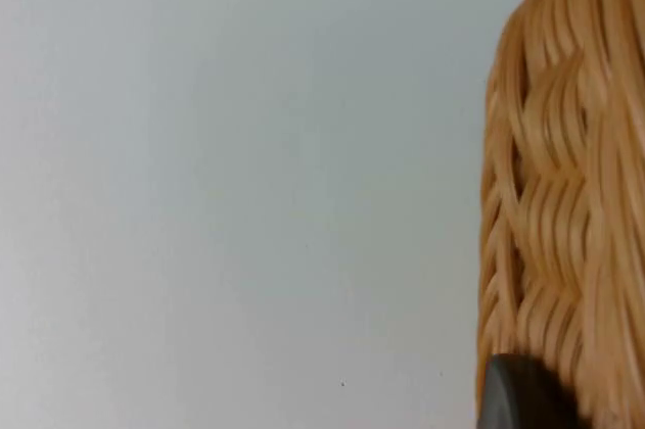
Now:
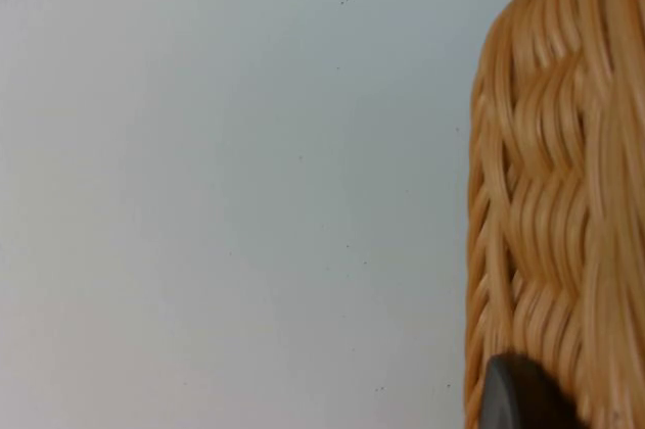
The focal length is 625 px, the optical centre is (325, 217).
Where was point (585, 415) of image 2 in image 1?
on the gripper
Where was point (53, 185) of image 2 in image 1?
[150, 47]
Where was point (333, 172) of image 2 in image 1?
out of view
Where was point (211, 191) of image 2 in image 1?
[313, 33]
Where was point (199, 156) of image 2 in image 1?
out of view
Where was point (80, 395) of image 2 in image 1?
[205, 257]
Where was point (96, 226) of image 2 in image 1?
[198, 86]
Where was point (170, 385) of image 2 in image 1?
[291, 244]
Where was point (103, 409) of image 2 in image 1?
[229, 269]
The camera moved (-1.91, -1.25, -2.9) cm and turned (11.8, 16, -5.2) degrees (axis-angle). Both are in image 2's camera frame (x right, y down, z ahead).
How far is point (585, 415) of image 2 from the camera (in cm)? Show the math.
In image 1: it moves with the camera, so can't triangulate
Estimated depth ≈ 9.2 cm
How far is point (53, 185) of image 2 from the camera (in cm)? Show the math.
In image 1: (150, 47)
Lens distortion: small
Without the rotation = (150, 47) rotated by (-11.8, -16, 5.2) degrees = (-36, 143)
Parallax in x = -36 − 53 = -89 px
Pixels from centre = -36 − 325 = -361 px
Depth = (focal length × move right − pixels from centre × move ahead) ÷ parallax = (625 × (-1.91) − (-361) × (-2.9)) ÷ (-89) = (-1193.75 − 1046.9) ÷ (-89) = -2240.65 ÷ (-89) = 25.2 cm
